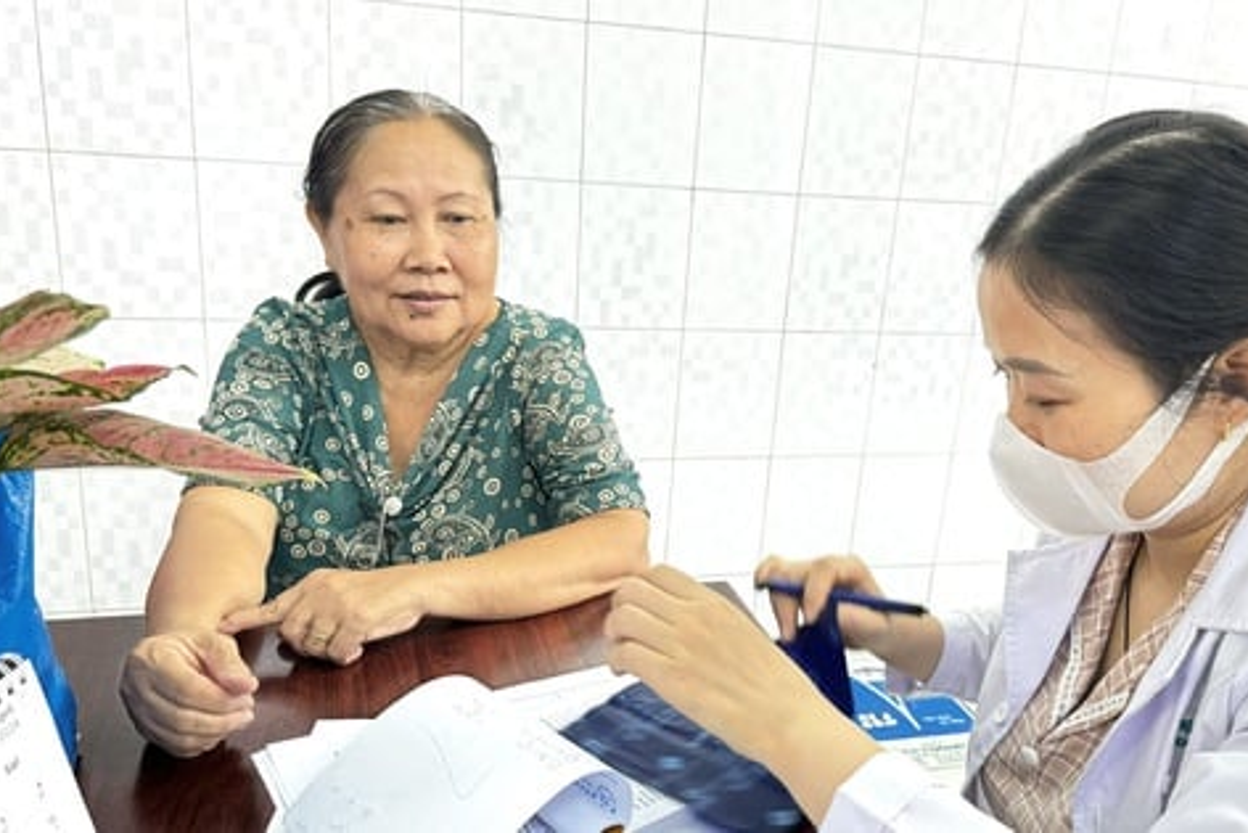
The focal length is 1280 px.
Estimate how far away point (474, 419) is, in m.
1.101
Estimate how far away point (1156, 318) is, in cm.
71.6
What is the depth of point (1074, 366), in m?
0.740
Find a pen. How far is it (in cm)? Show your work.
Position in the image: (847, 598)
Opposite edges: (760, 583), (924, 612)
Apparent size = sqrt((924 - 760)^2 + (612 - 583)^2) = 167 px
Real size ≈ 11.5 cm
Depth = focal length * real size / apparent size = 1280 * 11.5 / 167 = 88.1 cm
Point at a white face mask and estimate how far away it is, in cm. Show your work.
Position in the image: (1103, 477)
Opposite edges: (1006, 493), (1238, 448)
Apparent size = sqrt((1238 - 1006)^2 + (493 - 448)^2) = 236 px
Real size ≈ 14.8 cm
Depth = focal length * real size / apparent size = 1280 * 14.8 / 236 = 80.3 cm
